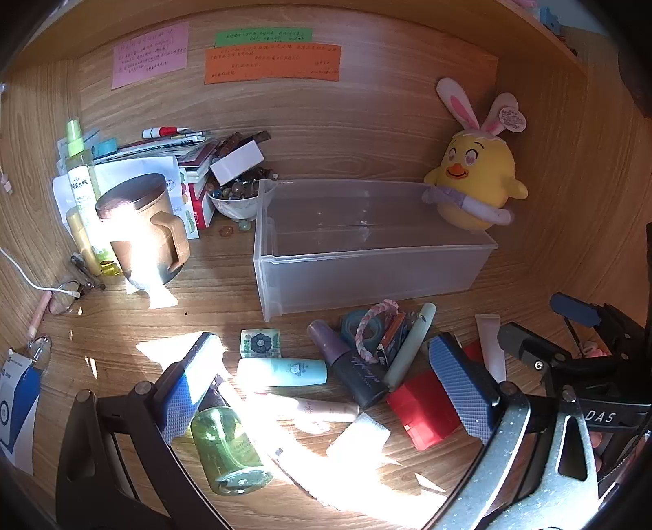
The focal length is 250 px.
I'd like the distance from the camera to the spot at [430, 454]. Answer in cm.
14.0 cm.
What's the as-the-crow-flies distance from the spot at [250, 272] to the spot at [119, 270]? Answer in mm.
196 mm.
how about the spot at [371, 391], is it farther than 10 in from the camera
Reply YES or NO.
NO.
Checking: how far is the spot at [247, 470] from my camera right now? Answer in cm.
9.7 cm.
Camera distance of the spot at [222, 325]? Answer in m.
0.223 m.
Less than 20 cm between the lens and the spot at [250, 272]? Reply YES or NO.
NO.
